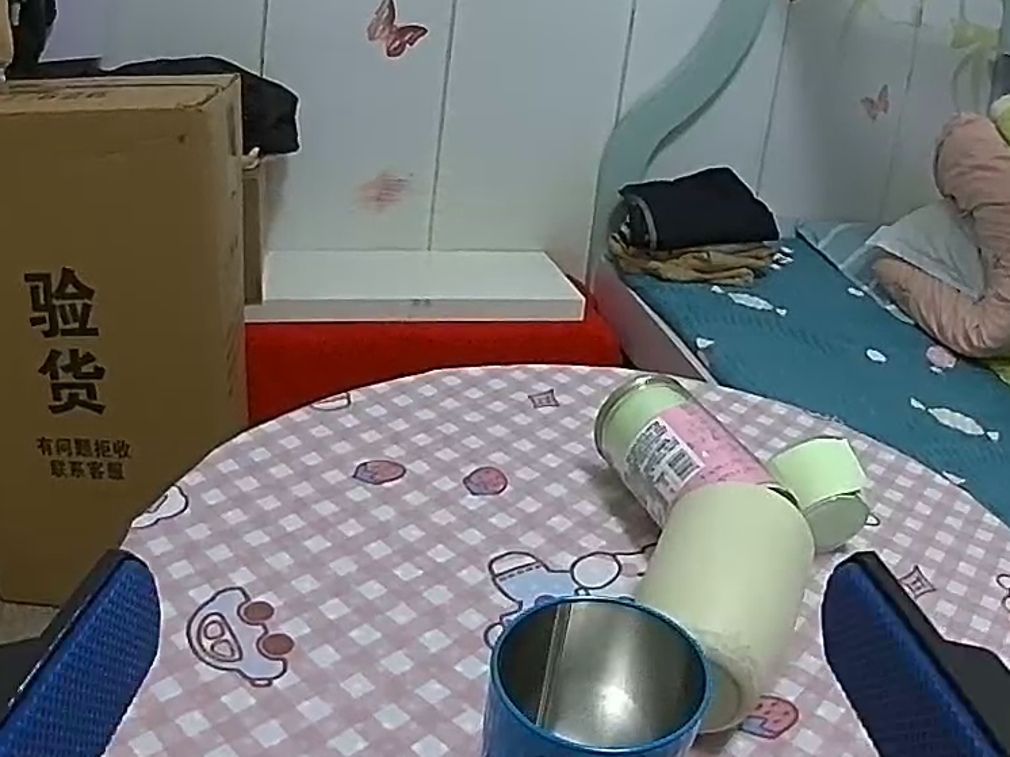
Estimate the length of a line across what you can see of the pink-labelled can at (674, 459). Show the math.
Real size ≈ 6.5 cm
Edge pixels: (634, 493), (720, 422)
Size in pixels = √((720 - 634)² + (493 - 422)²) = 112 px
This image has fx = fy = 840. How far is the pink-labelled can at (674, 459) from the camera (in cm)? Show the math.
Depth = focal length × real size / size in pixels = 840 × 6.5 / 112 = 48.8 cm
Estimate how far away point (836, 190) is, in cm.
207.0
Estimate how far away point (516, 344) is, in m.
1.636
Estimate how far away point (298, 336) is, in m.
1.532
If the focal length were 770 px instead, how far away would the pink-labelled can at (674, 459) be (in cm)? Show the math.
Depth = focal length × real size / size in pixels = 770 × 6.5 / 112 = 44.7 cm
